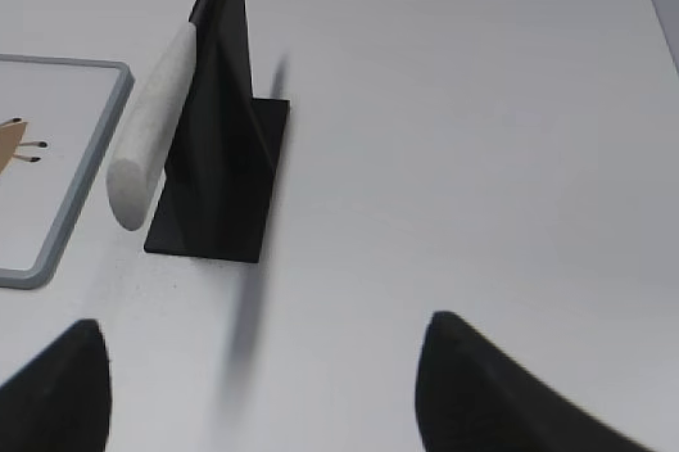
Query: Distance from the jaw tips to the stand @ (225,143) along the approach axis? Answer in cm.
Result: approximately 30.5cm
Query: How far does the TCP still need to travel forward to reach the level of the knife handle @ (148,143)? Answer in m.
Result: approximately 0.175m
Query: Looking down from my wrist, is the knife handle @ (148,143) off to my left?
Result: yes
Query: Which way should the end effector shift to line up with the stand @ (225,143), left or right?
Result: left
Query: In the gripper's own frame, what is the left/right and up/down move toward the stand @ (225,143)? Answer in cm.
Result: left: 2.1cm, down: 4.4cm
